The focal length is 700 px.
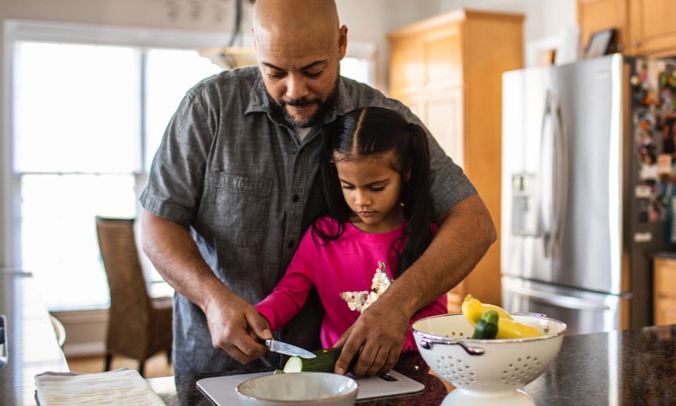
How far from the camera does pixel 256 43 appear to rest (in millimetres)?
1422

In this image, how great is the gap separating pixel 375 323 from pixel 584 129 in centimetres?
265

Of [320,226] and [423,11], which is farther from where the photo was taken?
[423,11]

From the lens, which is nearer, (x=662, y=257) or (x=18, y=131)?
(x=662, y=257)

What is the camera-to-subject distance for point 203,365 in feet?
5.25

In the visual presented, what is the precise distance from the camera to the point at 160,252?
1439mm

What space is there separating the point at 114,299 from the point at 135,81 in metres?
1.88

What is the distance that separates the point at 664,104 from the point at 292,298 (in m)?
2.62

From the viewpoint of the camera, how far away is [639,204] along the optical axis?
3.30 meters

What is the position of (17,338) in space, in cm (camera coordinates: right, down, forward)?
(-69, 29, 151)

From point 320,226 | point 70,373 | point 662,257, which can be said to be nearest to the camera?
point 70,373

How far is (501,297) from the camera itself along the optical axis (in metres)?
4.70

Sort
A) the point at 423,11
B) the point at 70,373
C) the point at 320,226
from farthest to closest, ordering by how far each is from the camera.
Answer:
the point at 423,11 → the point at 320,226 → the point at 70,373

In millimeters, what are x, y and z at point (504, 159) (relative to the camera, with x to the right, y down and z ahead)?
(973, -252, 4078)

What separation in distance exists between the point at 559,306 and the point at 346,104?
2.38m

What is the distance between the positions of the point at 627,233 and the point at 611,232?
0.24 ft

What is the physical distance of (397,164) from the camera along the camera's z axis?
4.90ft

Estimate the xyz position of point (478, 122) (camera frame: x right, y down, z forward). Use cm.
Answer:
(93, -53, 461)

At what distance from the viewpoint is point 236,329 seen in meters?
1.18

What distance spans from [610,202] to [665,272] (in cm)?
40

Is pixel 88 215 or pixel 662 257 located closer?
pixel 662 257

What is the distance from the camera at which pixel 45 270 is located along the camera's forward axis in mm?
4805

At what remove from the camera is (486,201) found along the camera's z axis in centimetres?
466
